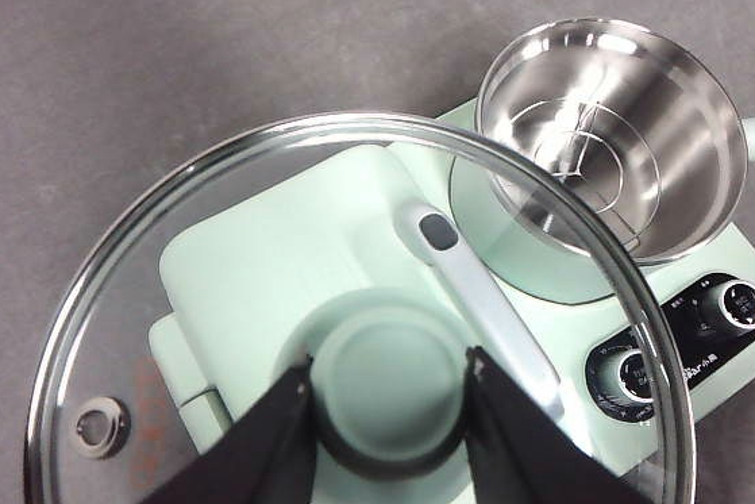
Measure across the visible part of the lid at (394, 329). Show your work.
Physical size ≈ 15.1 cm
Opposite edges: (51, 329), (667, 329)
Size in the image = 667 - 51 = 616 px
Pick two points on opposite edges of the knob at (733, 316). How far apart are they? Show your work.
Physical size ≈ 3.6 cm
Opposite edges: (733, 280), (733, 337)
Size in the image = 337 - 280 = 57 px
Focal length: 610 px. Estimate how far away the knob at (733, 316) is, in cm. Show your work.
Distance = focal length · physical size / size in the image = 610 · 3.6 / 57 = 38.5 cm
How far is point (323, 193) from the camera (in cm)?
37.6
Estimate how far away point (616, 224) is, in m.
0.392
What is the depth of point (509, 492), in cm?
8.7
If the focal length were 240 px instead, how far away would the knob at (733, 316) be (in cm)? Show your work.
Distance = focal length · physical size / size in the image = 240 · 3.6 / 57 = 15.2 cm
